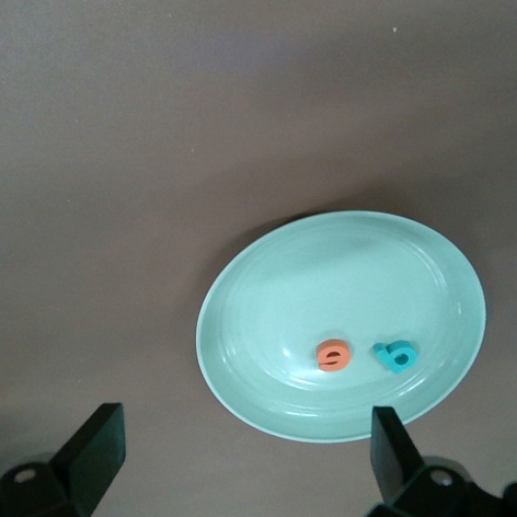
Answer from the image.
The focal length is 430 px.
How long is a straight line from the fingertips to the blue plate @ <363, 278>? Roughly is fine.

It's 0.15 m.

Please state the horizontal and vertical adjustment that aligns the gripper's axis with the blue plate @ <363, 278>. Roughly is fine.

Move the gripper 0.07 m to the right and 0.03 m up.

